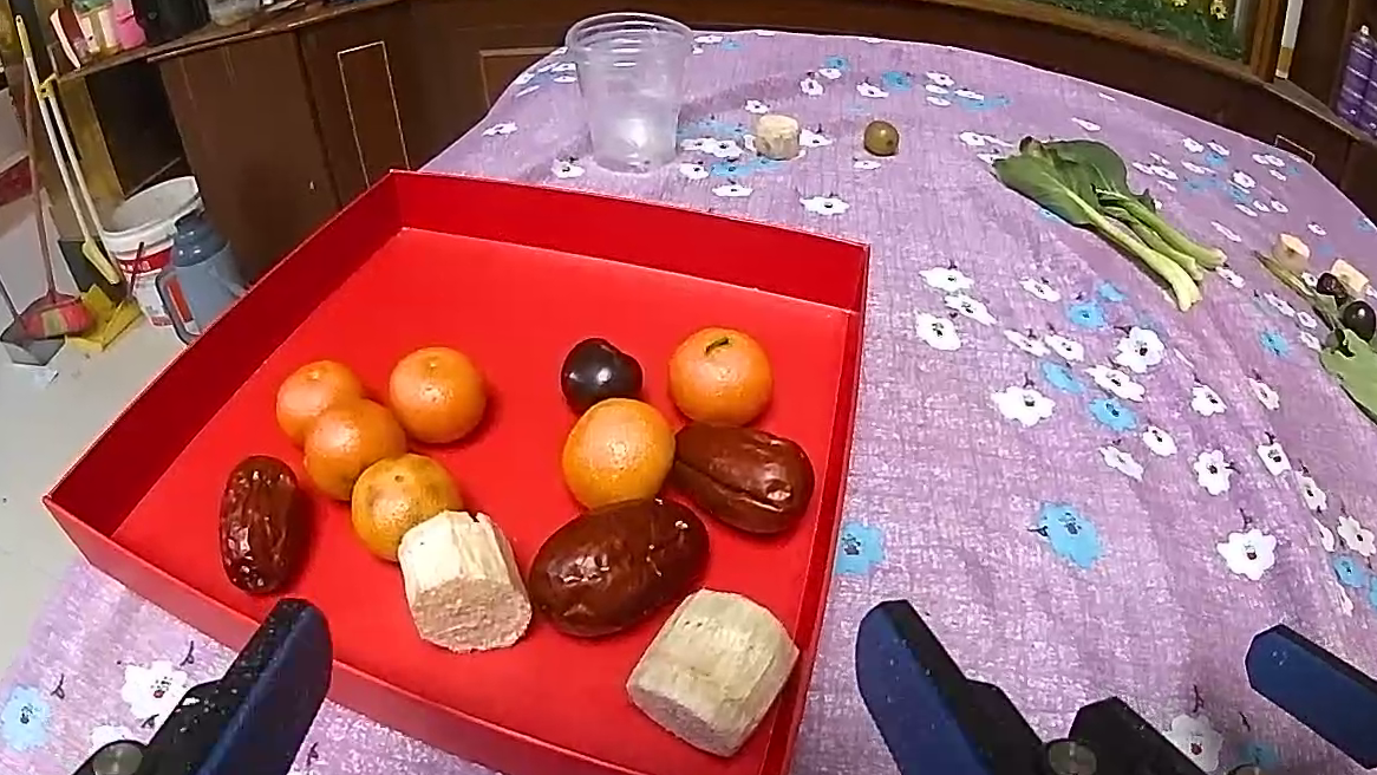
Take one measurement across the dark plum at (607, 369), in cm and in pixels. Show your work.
True size ≈ 2.7 cm
Opposite edges: (560, 383), (636, 362)
Apparent size = √((636 - 560)² + (383 - 362)²) = 79 px
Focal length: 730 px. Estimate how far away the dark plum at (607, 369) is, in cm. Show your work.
Distance from the camera = focal length × true size / apparent size = 730 × 2.7 / 79 = 24.9 cm
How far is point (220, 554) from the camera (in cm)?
21.4
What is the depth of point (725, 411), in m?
0.240
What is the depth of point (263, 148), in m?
1.406
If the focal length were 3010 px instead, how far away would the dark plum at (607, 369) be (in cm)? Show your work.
Distance from the camera = focal length × true size / apparent size = 3010 × 2.7 / 79 = 102.9 cm
